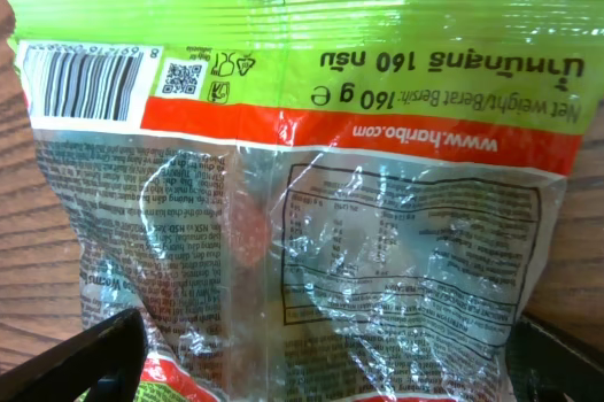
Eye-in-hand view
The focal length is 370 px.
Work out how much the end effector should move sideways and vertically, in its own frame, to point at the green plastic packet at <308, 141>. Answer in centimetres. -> Left 0.3 centimetres / up 4.7 centimetres.
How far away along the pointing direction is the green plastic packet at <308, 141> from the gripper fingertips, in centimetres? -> 0.8 centimetres.
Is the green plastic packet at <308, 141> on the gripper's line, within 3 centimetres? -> No.
